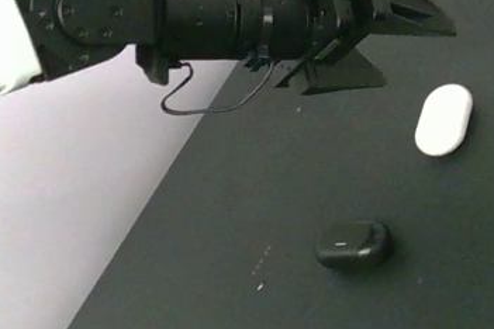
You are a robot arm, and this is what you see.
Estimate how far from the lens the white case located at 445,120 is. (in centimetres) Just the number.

48.4

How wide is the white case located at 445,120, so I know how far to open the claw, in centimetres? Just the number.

4.0

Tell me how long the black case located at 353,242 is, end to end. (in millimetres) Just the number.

60

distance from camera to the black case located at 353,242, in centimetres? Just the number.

45.8

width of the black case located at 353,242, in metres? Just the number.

0.039

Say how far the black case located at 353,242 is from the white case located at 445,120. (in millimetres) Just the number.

126

